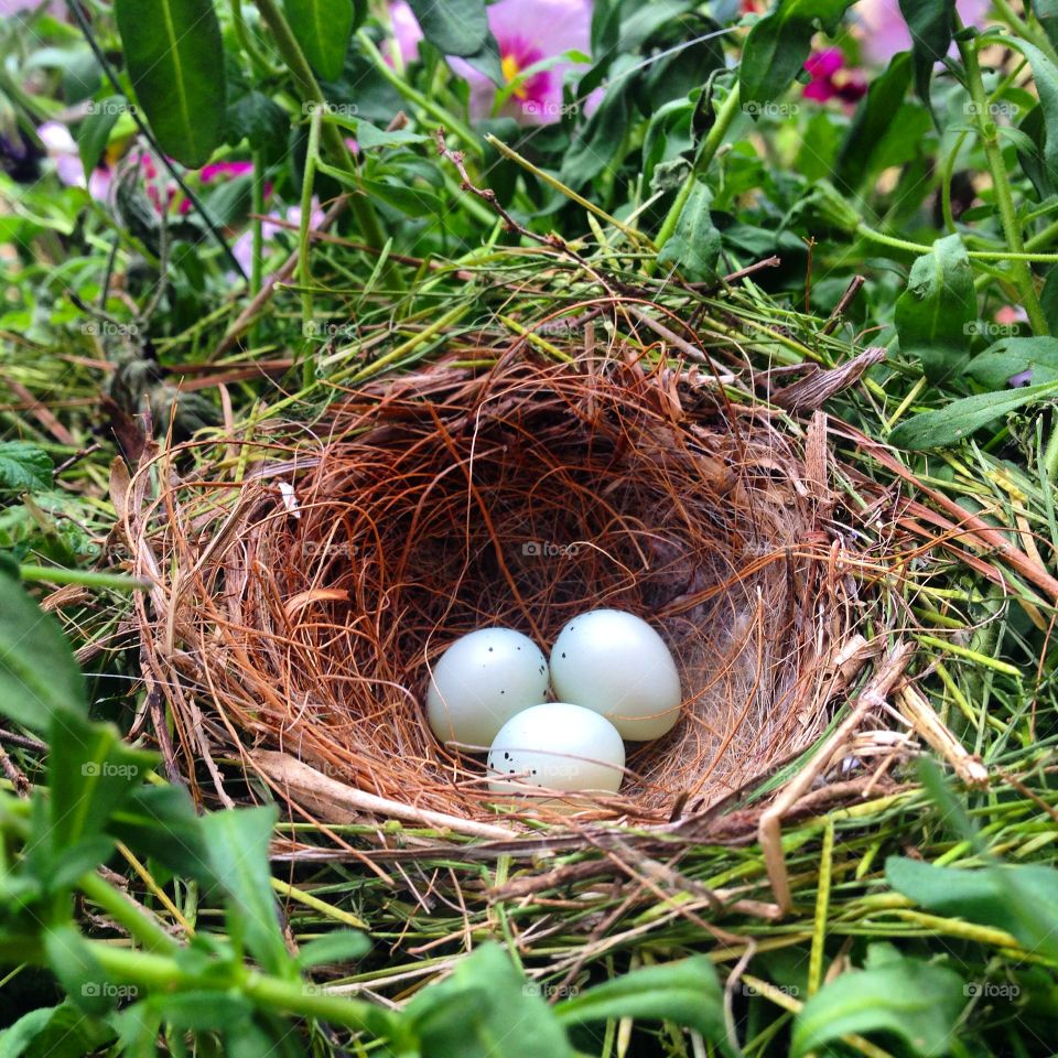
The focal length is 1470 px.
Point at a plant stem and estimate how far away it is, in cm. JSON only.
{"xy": [1002, 191], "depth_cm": 21.7}
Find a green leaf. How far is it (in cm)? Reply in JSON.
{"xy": [658, 1000], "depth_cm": 14.8}
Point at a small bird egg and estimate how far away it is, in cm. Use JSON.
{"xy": [557, 751], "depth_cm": 21.2}
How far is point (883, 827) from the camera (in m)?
0.17
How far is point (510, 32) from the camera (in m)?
0.28
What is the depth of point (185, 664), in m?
0.20
